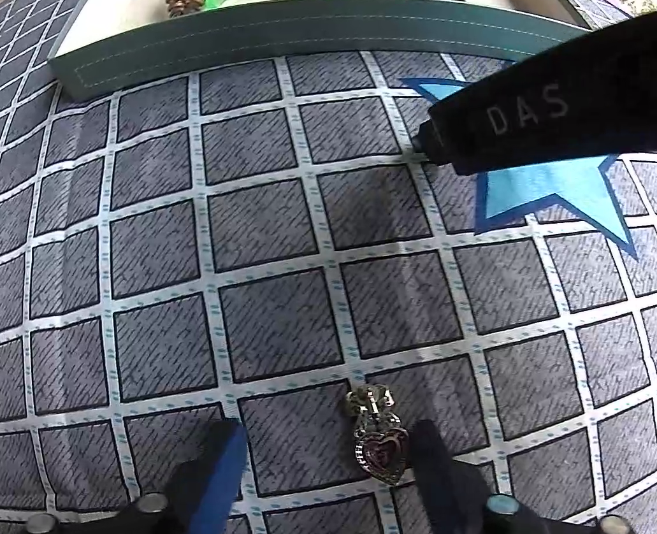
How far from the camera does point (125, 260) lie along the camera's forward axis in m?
0.123

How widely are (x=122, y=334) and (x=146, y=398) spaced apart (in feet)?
0.075

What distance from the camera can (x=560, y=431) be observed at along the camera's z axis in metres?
0.104

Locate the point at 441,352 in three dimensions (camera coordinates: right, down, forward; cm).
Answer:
(3.4, 2.5, 11.3)

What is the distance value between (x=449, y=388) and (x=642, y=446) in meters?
0.087

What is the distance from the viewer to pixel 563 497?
0.096 m

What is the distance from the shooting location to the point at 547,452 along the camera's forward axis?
10.2 centimetres

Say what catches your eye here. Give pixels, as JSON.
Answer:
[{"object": "silver heart pendant", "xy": [380, 447]}]

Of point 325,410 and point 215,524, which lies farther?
point 325,410

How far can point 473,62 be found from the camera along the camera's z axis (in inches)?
6.40

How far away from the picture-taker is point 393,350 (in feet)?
0.371

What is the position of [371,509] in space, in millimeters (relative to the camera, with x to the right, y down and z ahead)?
(13, 69, 97)

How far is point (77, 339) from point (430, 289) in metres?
0.119

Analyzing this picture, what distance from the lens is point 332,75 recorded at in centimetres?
15.4

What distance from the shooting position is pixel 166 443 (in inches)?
4.03

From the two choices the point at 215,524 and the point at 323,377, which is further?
the point at 323,377

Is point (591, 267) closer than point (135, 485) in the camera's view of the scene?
No

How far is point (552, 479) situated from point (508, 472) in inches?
0.71
